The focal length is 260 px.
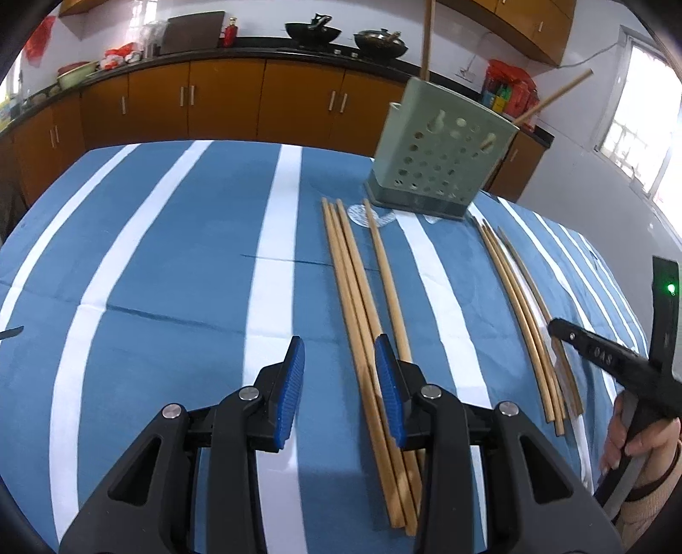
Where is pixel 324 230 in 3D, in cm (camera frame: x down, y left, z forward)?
(-4.1, 1.4, 22.8)

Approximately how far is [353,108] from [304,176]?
1.13 metres

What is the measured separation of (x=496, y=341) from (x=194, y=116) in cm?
147.2

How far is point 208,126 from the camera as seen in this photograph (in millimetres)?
1063

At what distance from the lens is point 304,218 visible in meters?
0.23

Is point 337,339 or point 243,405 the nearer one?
point 243,405

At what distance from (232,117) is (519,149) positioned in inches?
71.23

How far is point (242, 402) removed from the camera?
0.07m

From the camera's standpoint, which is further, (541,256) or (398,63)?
(398,63)

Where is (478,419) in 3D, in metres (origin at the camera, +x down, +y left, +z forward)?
(0.046, -0.045, 0.068)

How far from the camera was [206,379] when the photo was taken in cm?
12.3

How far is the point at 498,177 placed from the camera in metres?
1.53

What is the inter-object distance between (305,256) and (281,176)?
130 mm

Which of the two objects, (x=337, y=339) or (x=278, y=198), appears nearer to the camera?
(x=337, y=339)

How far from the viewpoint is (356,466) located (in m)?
0.11

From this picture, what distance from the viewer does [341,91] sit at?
41.78 inches

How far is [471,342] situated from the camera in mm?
181

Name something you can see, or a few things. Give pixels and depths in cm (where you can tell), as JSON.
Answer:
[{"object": "green perforated utensil holder", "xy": [441, 166], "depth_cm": 24.5}, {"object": "window", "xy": [640, 140]}]
